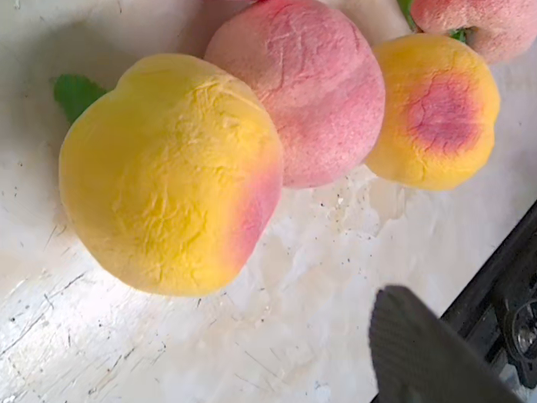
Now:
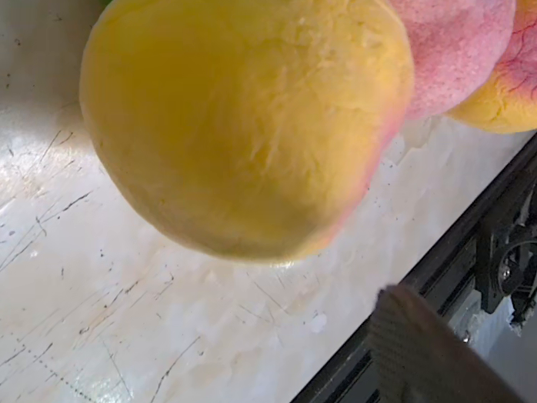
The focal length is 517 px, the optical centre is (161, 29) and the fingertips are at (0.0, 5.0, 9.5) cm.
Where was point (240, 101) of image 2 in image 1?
[141, 173]
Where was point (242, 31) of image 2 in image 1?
[141, 129]
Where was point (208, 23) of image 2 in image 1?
[120, 127]
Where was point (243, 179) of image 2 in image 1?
[150, 222]
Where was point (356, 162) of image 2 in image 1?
[224, 201]
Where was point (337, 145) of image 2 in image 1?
[206, 191]
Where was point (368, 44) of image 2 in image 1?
[228, 125]
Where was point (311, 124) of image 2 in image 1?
[186, 180]
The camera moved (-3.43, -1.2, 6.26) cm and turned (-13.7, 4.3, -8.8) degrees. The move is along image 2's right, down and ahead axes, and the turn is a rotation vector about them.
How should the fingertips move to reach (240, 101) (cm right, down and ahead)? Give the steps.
Same point in image 1: (141, 173)
Lens distortion: small
Without the rotation = (141, 173) rotated by (13.7, -4.3, 8.8) degrees = (91, 39)
Shift in x = 91 - 240 = -149 px
Pixels from centre = 91 - 161 = -70 px
Depth = (focal length * move right - pixels from centre * move ahead) / shift = (517 * (-3.43) - (-70) * 6.26) / (-149) = (-1773.31 - (-438.2)) / (-149) = -1335.11 / (-149) = 9.0 cm
Right of the camera = (x - centre x) * depth / focal length = (240 - 161) * 9.0 / 517 = 1.4 cm
Down from the camera = (y - centre y) * depth / focal length = (101 - 29) * 9.0 / 517 = 1.3 cm
Offset = (right, down, depth) - fingertips = (1.4, 1.3, 9.0) - (0.0, 5.0, 9.5) = (1.4, -3.7, -0.5) cm
Between the fingers? no
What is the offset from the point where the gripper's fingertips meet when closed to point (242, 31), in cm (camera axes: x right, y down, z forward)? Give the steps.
Same point in image 1: (141, 129)
Lens distortion: small
Without the rotation = (141, 129) rotated by (13.7, -4.3, 8.8) degrees = (97, -2)
Shift in x = 97 - 242 = -145 px
Pixels from centre = 97 - 161 = -64 px
Depth = (focal length * move right - pixels from centre * move ahead) / shift = (517 * (-3.43) - (-64) * 6.26) / (-145) = (-1773.31 - (-400.64)) / (-145) = -1372.67 / (-145) = 9.5 cm
Right of the camera = (x - centre x) * depth / focal length = (242 - 161) * 9.5 / 517 = 1.5 cm
Down from the camera = (y - centre y) * depth / focal length = (31 - 29) * 9.5 / 517 = 0.0 cm
Offset = (right, down, depth) - fingertips = (1.5, 0.0, 9.5) - (0.0, 5.0, 9.5) = (1.5, -5.0, 0.0) cm
Between the fingers? no
